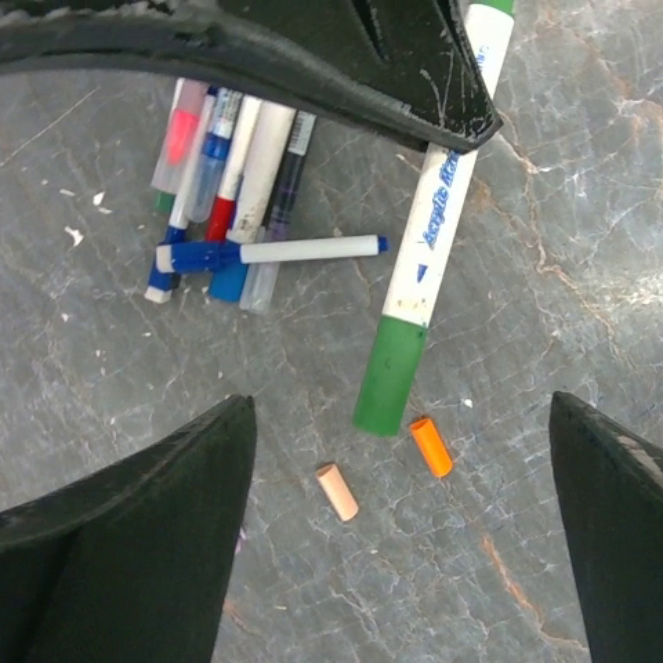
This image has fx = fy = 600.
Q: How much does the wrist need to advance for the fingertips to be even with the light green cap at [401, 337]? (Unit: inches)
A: About 0.6 inches, forward only.
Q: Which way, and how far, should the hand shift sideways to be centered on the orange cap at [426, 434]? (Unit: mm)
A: 12 millimetres to the right or so.
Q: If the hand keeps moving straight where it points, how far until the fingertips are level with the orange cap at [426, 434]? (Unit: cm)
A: Approx. 7.8 centimetres.
